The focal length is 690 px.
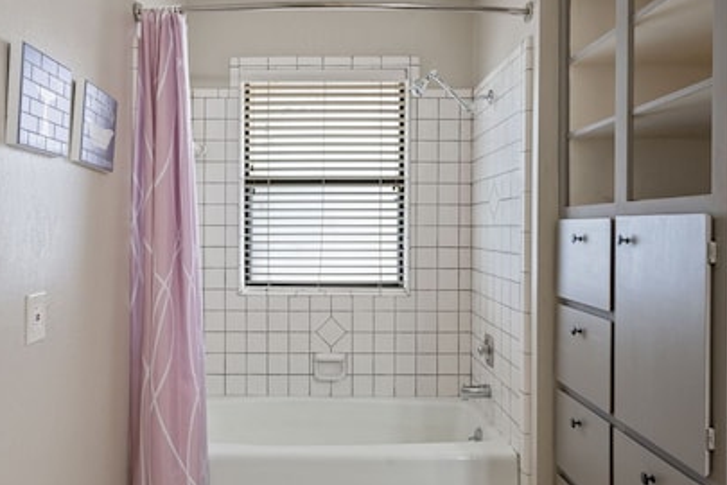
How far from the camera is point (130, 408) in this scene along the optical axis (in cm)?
246

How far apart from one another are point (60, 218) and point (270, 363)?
1.88 meters

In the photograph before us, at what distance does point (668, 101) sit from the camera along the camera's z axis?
1.77 metres

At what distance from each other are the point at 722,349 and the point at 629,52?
900mm

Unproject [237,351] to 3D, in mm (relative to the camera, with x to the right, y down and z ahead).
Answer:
(-647, 555, 3515)

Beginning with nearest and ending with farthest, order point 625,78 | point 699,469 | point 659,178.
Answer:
point 699,469, point 625,78, point 659,178

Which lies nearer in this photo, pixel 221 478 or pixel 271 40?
pixel 221 478

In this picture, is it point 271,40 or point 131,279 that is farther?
point 271,40

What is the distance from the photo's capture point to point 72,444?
1932 mm

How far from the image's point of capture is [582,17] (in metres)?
2.50

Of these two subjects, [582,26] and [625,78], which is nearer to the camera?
[625,78]

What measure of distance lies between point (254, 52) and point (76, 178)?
1.78 meters

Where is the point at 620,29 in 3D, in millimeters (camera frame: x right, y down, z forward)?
(740, -617, 2025)

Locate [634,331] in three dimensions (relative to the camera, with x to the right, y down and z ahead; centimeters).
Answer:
(72, 24, 188)

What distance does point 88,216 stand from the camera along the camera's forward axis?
6.63 feet

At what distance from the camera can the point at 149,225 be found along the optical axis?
7.77 feet

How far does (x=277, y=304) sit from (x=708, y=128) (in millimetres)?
2117

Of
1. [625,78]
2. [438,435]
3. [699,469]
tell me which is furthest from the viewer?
[438,435]

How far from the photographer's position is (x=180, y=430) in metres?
2.39

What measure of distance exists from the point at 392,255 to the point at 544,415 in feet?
4.22

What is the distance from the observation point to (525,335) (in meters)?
2.61

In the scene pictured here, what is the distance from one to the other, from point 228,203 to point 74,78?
1.64m

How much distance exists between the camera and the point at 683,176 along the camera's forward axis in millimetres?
2406
